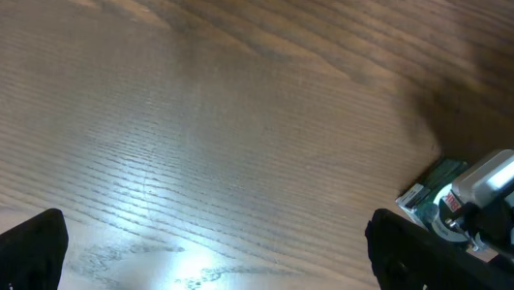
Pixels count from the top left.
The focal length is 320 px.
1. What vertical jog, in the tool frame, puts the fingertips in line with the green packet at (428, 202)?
Down by 10.7cm.
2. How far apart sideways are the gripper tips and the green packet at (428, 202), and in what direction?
Right by 18.0cm.
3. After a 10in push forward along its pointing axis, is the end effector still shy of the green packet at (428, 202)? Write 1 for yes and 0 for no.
0
